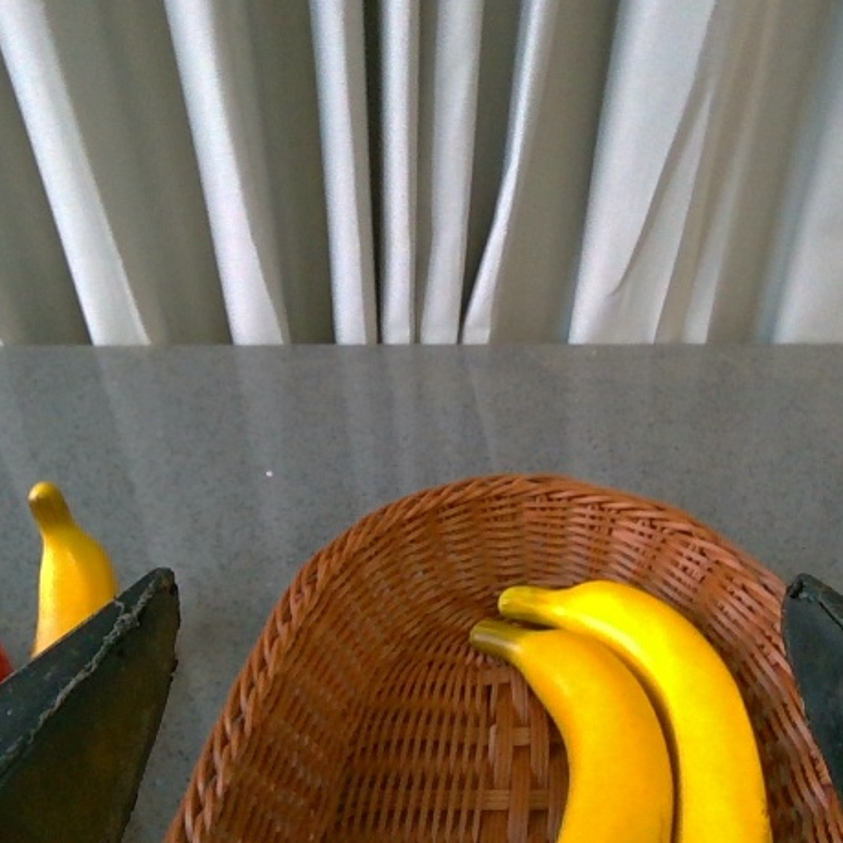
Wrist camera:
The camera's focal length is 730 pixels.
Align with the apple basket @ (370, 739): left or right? Left
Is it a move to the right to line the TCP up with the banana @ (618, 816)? Yes
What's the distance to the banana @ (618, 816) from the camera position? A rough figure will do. 25 centimeters
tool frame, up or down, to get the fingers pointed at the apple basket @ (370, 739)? Down
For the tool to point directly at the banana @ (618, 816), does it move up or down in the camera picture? Down
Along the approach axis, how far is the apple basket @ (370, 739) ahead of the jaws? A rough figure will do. 14 centimeters
